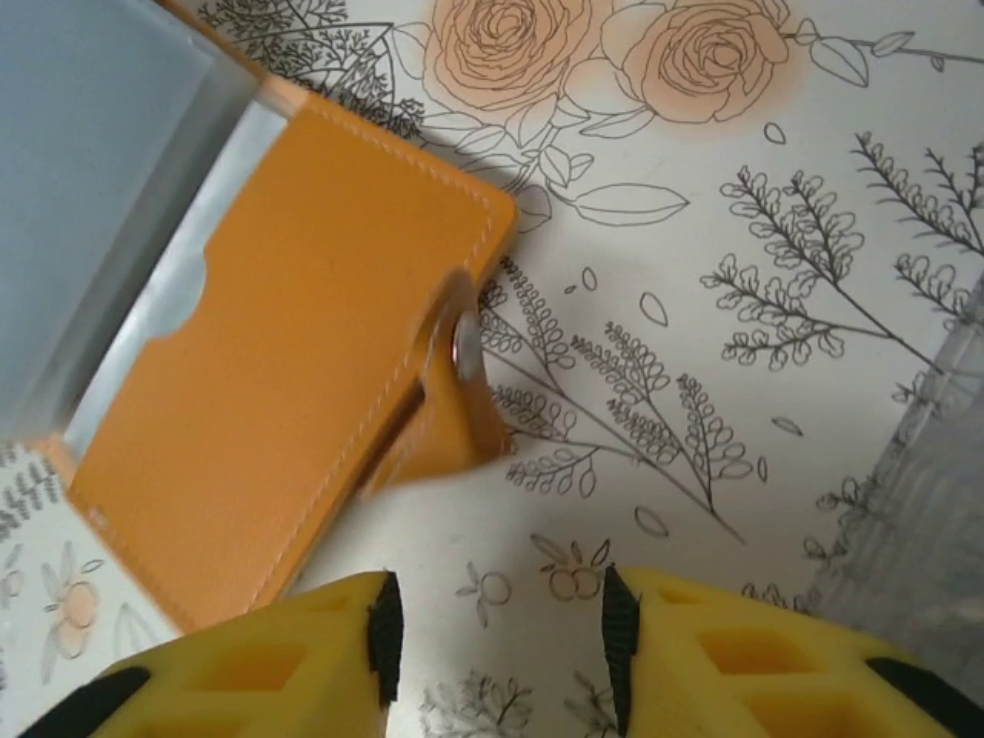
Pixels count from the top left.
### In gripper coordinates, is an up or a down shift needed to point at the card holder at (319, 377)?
up

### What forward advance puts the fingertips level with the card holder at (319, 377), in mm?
31

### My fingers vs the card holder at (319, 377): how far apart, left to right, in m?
left 0.034

